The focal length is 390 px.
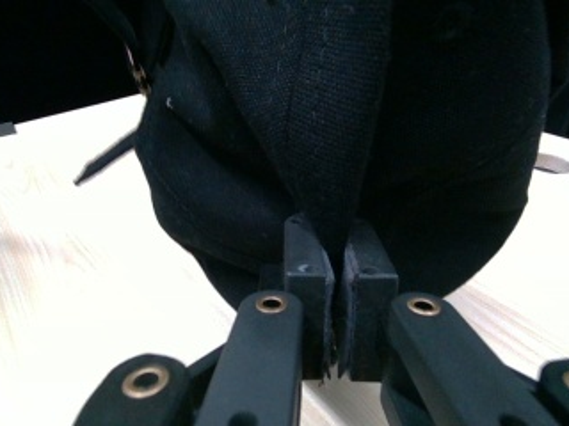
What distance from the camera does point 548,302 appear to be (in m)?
0.255

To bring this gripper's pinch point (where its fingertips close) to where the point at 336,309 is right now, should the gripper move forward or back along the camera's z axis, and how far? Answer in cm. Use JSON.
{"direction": "back", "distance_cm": 2.5}

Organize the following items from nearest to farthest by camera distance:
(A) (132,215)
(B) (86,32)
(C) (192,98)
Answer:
(C) (192,98), (A) (132,215), (B) (86,32)

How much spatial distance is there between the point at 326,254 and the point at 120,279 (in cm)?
25.2

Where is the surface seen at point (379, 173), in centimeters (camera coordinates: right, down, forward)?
(2.3, -1.0, 9.5)

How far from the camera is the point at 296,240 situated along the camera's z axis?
9.0cm

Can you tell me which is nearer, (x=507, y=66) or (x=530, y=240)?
(x=507, y=66)

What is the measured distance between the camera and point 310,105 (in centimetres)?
7.3

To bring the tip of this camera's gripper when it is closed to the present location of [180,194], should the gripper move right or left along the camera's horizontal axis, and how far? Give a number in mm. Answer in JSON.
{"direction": "left", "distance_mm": 40}

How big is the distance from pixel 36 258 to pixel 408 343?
0.342 m

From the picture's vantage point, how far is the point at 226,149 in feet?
0.333

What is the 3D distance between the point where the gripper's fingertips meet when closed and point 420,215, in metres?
0.032

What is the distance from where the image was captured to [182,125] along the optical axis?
0.108 m

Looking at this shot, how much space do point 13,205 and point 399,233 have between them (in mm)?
407

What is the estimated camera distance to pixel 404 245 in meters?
0.124

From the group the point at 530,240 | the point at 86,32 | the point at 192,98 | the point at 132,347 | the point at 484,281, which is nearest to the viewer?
the point at 192,98

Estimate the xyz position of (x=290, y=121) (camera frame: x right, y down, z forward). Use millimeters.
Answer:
(1, -18, 76)

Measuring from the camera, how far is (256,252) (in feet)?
0.380

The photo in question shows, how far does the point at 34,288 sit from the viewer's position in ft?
0.953

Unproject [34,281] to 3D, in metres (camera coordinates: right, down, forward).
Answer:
(-0.192, 0.053, 0.296)

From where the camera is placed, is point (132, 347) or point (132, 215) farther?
point (132, 215)

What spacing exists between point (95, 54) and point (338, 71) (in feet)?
4.126

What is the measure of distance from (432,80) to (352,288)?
6.0cm

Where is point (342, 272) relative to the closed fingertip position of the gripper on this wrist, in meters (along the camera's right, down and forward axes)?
(0.004, 0.007, -0.024)

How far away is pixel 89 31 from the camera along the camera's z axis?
1.074 m

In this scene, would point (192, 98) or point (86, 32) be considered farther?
point (86, 32)
